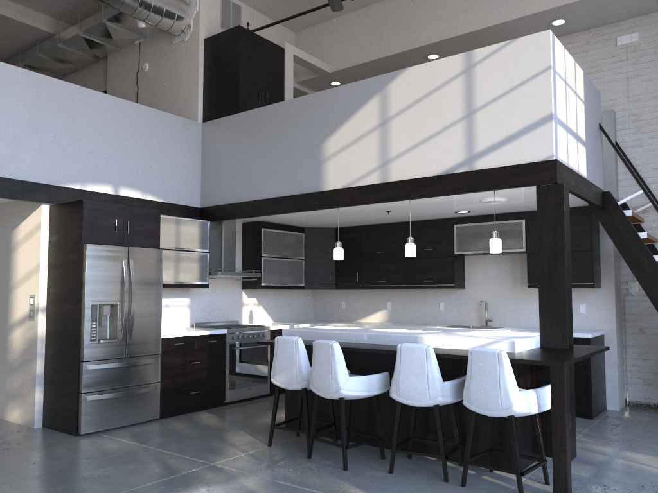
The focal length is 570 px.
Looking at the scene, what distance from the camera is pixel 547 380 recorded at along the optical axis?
4583 mm

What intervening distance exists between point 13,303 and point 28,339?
0.50m

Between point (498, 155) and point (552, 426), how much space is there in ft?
7.74

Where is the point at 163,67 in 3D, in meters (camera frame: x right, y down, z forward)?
(-2.28, -2.59, 7.84)

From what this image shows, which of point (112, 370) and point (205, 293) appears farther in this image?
point (205, 293)

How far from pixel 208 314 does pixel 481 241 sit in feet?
11.7

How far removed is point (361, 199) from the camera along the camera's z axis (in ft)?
18.8

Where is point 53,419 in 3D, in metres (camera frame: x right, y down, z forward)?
(-2.64, 1.57, 5.45)

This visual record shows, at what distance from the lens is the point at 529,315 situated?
22.9ft

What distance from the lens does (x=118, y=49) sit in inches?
332

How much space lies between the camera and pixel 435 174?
529 cm

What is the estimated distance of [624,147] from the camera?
682cm

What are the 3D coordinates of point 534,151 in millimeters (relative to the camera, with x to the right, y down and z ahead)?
(1714, -865, 4756)

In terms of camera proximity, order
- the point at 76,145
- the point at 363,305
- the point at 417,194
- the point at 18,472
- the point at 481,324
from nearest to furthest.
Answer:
1. the point at 18,472
2. the point at 417,194
3. the point at 76,145
4. the point at 481,324
5. the point at 363,305

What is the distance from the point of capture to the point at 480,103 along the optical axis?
16.6 ft

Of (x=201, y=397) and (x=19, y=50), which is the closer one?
(x=201, y=397)

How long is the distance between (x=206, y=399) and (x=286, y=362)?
2.03 metres

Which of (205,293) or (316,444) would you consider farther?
(205,293)

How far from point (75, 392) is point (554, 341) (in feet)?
13.9

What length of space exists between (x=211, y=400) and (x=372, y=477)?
2.90 m

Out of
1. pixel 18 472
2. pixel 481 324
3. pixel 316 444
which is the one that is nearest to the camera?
pixel 18 472

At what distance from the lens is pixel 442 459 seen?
3971mm

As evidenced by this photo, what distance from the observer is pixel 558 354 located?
161 inches
